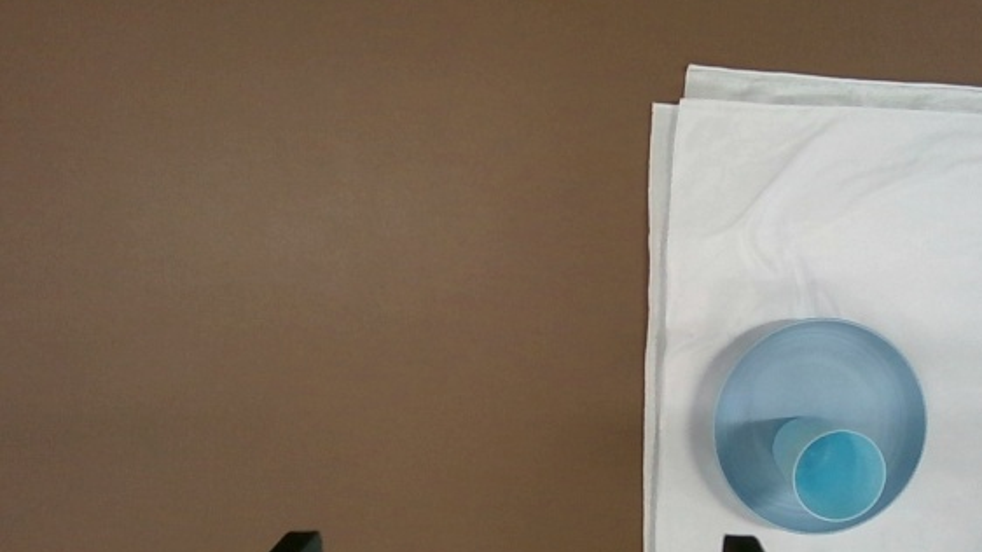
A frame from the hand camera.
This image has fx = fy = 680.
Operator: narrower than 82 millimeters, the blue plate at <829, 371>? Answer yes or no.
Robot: no
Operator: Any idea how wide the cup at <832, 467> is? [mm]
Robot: about 92 millimeters
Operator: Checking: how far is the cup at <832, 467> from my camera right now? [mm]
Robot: about 590 millimeters
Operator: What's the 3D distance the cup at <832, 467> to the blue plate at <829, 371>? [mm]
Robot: about 89 millimeters
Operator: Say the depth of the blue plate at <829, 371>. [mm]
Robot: about 625 millimeters
